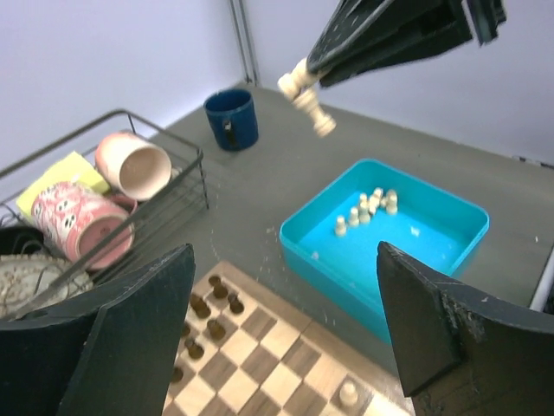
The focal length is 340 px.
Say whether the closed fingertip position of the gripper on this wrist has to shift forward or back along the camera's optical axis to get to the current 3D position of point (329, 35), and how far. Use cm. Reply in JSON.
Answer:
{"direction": "forward", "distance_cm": 4.9}

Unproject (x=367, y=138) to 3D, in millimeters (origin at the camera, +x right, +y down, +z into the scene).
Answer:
(157, -128, 615)

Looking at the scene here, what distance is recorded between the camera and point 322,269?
0.368m

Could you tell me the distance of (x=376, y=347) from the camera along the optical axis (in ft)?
1.165

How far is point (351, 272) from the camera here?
422mm

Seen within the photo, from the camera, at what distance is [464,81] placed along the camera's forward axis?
0.549m

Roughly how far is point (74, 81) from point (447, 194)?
24.92 inches

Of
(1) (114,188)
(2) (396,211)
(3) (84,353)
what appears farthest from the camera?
(1) (114,188)

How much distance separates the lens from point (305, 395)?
0.309 m

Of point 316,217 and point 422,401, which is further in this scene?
point 316,217

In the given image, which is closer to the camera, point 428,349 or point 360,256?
point 428,349

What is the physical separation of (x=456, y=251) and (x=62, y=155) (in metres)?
0.676

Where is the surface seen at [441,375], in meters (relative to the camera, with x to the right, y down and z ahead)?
(0.041, 0.043, 0.086)

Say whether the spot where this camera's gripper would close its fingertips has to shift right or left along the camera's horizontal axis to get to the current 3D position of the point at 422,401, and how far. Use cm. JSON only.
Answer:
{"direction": "right", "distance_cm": 4.1}

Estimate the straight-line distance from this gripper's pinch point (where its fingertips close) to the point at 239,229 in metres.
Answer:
0.357

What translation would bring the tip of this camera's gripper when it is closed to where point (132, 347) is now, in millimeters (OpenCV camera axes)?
(-42, 18, -58)

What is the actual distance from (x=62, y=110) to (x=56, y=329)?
0.667 meters

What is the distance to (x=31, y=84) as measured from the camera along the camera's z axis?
1.793 feet

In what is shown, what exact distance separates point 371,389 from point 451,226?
241mm

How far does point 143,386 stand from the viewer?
98mm

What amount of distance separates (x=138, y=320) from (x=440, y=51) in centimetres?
20.1

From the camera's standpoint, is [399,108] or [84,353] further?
[399,108]

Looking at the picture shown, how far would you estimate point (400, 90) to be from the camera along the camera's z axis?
635 millimetres

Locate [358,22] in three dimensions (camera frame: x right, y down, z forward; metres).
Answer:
(0.043, -0.103, 0.185)

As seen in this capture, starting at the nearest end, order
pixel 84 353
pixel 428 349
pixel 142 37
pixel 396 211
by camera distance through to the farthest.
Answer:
pixel 84 353, pixel 428 349, pixel 396 211, pixel 142 37

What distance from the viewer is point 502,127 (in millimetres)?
555

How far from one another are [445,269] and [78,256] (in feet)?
1.443
